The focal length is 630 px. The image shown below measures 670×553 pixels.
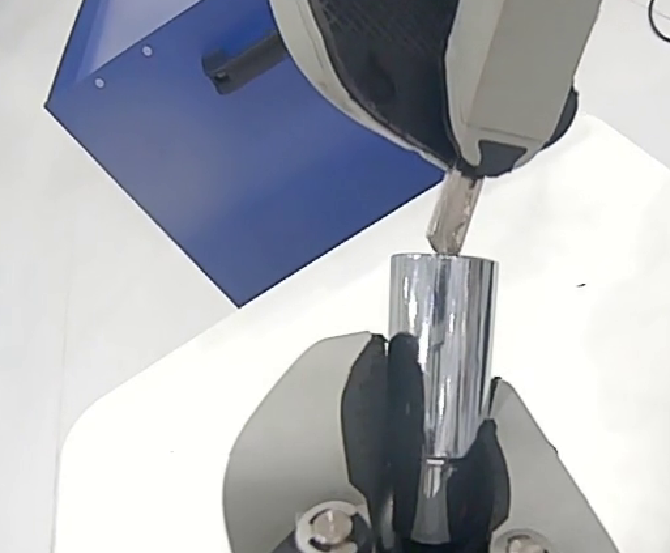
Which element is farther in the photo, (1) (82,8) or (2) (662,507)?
(1) (82,8)

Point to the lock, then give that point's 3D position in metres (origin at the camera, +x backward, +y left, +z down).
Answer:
(442,345), at (-0.112, -0.019, 0.012)

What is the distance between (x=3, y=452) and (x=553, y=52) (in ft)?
6.92

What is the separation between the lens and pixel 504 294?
18.67 inches

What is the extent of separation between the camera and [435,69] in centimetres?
11.0

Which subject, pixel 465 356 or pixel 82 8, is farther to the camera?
pixel 82 8

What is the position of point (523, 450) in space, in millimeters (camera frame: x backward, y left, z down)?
(-105, -33, 30)

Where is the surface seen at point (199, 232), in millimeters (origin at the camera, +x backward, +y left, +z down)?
(-688, 137, -43)

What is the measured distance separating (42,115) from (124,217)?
1.84 meters

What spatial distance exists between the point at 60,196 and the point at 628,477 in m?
3.01

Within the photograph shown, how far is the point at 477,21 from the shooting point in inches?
3.92

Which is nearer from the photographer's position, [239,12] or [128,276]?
[239,12]

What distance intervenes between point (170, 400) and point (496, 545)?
0.55m

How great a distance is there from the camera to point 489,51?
98 millimetres

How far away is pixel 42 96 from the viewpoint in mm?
4239

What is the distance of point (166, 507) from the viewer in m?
0.51

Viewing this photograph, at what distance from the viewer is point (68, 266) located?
2.48m

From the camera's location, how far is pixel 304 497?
0.09m
